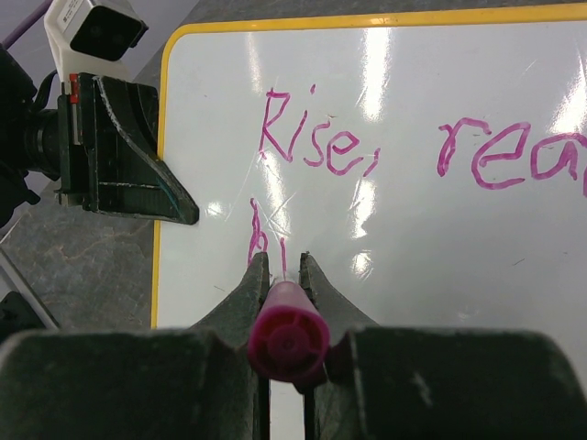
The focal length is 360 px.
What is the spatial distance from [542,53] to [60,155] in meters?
0.294

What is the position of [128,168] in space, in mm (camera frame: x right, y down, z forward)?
(-120, -39, 263)

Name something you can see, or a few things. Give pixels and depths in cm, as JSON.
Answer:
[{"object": "pink-capped marker", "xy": [287, 332], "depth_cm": 6.4}]

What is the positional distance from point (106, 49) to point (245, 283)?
24.8 cm

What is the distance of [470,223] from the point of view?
0.160m

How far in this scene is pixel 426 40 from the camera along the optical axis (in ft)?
0.537

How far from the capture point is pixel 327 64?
18.9 centimetres

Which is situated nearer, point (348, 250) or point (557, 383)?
point (557, 383)

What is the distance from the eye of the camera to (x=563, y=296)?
143 mm

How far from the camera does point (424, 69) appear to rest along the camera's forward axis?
165 millimetres

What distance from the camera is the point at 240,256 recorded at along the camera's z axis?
0.239 metres

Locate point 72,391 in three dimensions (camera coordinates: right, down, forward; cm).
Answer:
(-2.2, 1.7, 3.5)

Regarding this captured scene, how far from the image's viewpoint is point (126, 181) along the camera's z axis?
0.267 m

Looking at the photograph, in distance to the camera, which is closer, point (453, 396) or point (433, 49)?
point (453, 396)

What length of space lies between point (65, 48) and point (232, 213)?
0.165 m

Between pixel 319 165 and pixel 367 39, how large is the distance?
0.220 feet

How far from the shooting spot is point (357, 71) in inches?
7.15
